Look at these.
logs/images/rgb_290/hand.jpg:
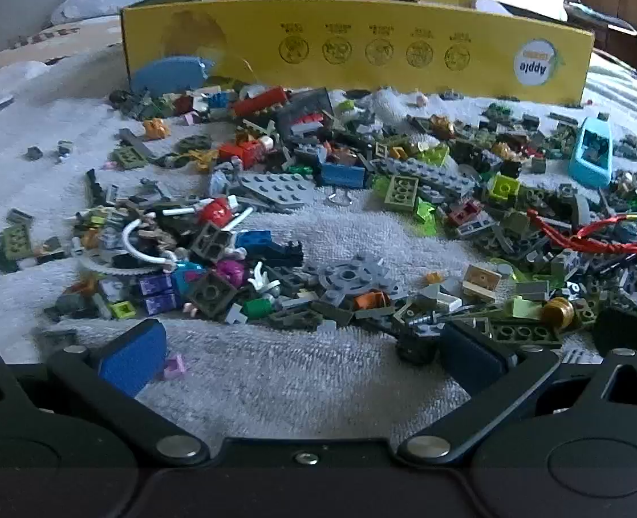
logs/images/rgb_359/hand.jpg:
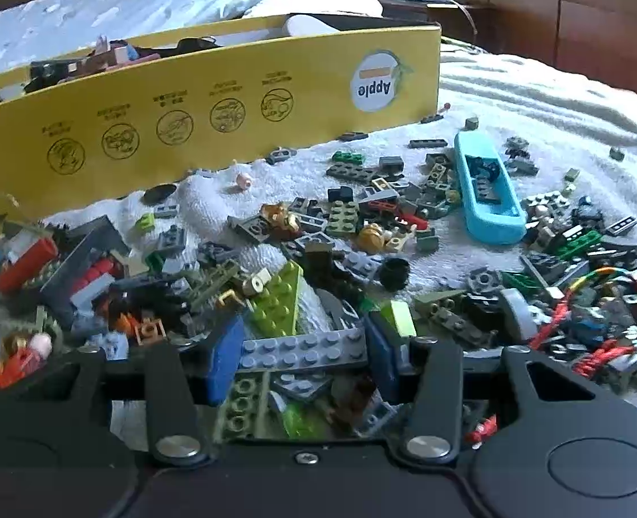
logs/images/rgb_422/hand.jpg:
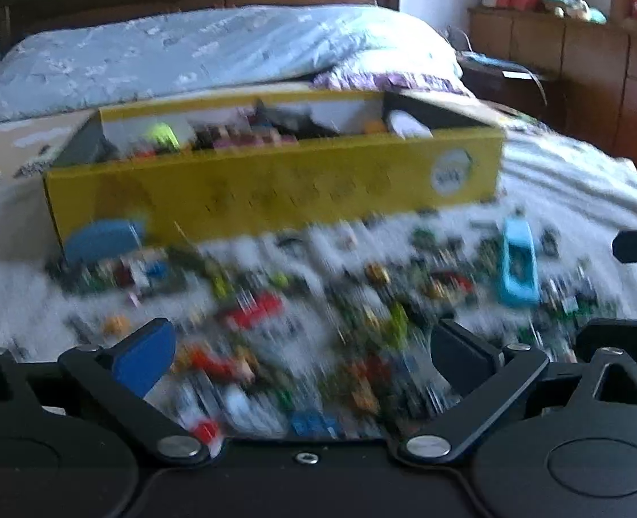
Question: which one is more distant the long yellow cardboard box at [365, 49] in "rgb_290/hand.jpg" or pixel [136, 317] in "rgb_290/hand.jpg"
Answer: The long yellow cardboard box at [365, 49] in "rgb_290/hand.jpg".

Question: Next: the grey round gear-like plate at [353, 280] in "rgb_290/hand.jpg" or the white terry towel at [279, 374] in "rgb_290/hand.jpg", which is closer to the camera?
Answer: The white terry towel.

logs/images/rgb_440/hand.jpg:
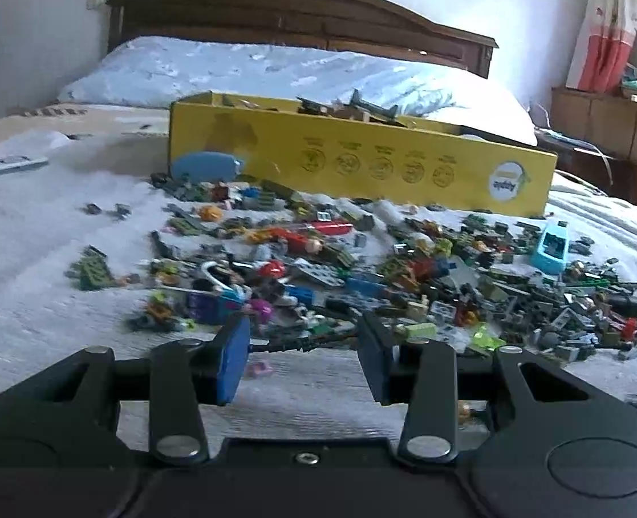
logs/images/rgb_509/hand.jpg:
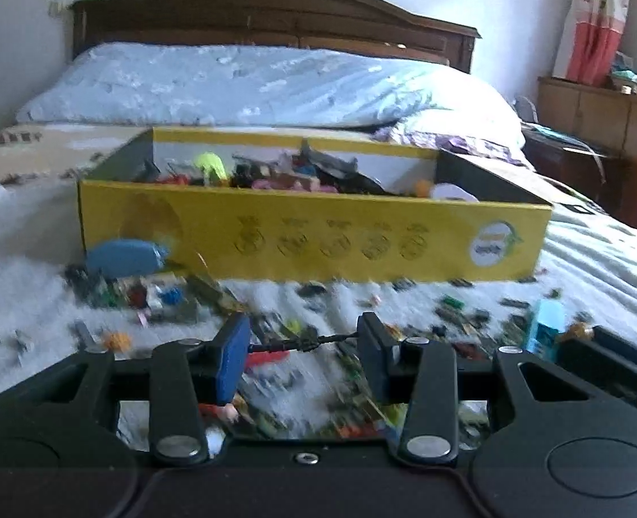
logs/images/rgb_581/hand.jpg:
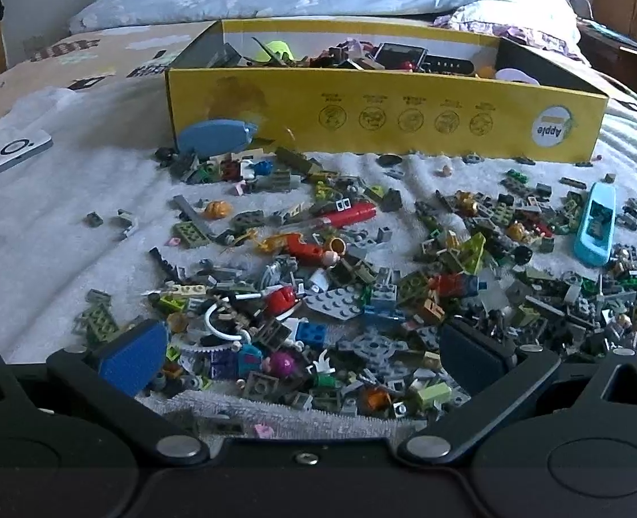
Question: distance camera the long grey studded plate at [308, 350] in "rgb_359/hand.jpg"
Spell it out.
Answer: Fifteen centimetres.

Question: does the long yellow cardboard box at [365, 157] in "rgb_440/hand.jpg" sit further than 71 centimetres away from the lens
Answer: No.

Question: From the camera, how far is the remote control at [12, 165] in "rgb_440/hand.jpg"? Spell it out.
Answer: Forty-three centimetres.

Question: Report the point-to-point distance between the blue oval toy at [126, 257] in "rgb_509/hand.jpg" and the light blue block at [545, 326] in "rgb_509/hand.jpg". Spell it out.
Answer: Thirty-nine centimetres.

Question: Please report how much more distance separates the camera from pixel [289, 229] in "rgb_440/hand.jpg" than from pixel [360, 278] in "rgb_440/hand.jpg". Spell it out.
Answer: Six centimetres.

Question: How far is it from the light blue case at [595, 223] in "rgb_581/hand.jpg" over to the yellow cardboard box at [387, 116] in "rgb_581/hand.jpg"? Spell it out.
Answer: Twenty-four centimetres.

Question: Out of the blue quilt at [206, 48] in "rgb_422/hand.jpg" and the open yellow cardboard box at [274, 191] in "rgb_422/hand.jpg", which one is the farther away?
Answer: The blue quilt.

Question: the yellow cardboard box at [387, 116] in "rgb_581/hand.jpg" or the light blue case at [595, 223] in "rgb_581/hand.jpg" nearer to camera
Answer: The light blue case.

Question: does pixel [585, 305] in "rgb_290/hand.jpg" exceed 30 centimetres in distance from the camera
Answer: No.

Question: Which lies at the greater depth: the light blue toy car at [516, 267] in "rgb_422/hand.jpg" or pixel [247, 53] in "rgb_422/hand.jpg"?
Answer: Pixel [247, 53] in "rgb_422/hand.jpg".

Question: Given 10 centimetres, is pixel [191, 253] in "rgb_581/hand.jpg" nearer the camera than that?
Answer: No.

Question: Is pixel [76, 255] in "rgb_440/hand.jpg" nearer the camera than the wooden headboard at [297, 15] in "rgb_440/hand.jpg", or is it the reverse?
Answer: Pixel [76, 255] in "rgb_440/hand.jpg".

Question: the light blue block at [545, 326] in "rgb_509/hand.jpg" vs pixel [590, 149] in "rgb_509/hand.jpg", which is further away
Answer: Pixel [590, 149] in "rgb_509/hand.jpg".

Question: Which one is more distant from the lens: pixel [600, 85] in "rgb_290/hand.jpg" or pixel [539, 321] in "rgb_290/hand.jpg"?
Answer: Pixel [600, 85] in "rgb_290/hand.jpg".

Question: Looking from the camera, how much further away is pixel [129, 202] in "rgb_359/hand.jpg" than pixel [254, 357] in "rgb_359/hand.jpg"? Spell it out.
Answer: Twelve centimetres.

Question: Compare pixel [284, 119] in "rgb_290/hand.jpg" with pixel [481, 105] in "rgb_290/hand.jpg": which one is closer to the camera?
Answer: Pixel [284, 119] in "rgb_290/hand.jpg".

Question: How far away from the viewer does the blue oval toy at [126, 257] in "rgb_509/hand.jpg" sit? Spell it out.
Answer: Thirty-six centimetres.

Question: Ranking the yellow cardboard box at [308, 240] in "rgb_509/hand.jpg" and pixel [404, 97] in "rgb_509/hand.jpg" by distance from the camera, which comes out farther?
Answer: Pixel [404, 97] in "rgb_509/hand.jpg".

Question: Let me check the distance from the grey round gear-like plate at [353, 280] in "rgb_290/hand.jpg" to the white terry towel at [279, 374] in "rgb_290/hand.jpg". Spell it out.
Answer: Five centimetres.

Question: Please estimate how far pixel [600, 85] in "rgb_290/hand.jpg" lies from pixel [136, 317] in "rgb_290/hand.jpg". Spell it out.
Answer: Sixty-five centimetres.

